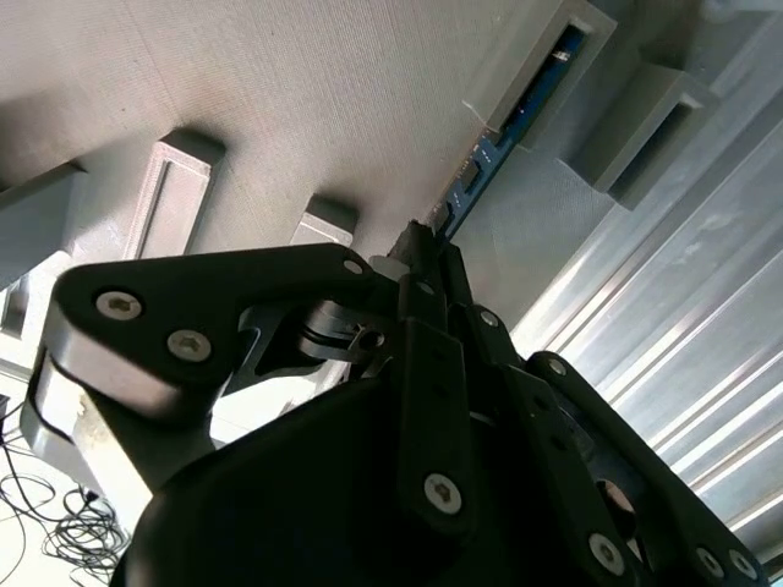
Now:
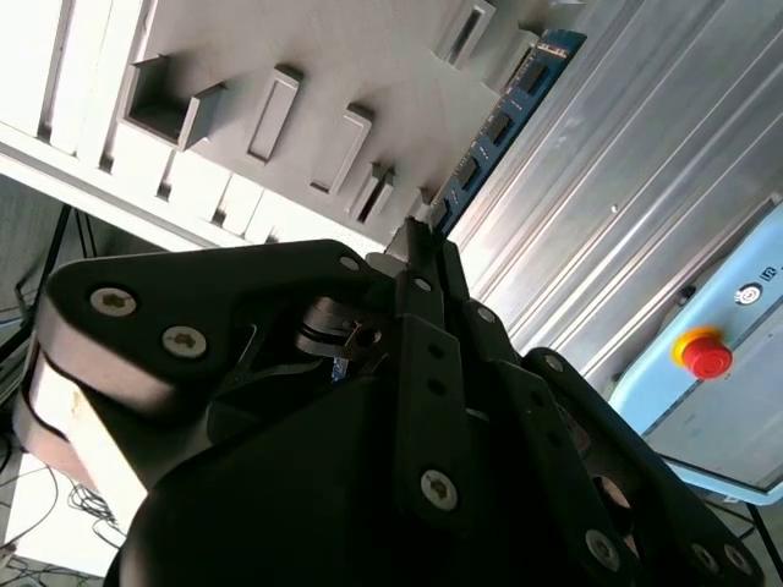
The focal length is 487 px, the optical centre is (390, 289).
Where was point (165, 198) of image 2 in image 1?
[19, 334]
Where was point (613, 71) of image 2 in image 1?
out of view
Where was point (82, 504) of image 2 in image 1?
[57, 552]
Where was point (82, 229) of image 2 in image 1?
hidden
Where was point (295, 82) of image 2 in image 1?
[204, 165]
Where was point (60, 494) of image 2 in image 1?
[29, 545]
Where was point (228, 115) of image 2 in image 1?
[92, 214]
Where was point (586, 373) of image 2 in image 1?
hidden
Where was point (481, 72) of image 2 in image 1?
[559, 139]
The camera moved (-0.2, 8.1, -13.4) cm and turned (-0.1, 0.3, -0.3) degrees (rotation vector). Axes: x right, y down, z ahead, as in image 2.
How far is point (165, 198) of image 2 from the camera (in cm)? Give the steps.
In image 1: (19, 334)
Lens distortion: small
With the camera's turn undone = (19, 334) rotated by (0.1, -0.3, 0.3) degrees = (15, 331)
Disparity in x = 15 - 165 = -150 px
Pixels from centre = 15 - 390 = -375 px
Depth = (focal length * move right - pixels from centre * move ahead) / disparity = (487 * (-0.2) - (-375) * (-13.4)) / (-150) = (-97.4 - 5025) / (-150) = -5122.4 / (-150) = 34.1 cm
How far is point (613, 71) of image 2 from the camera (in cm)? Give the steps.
In image 1: out of view, so can't triangulate
Depth by eye: about 28.8 cm
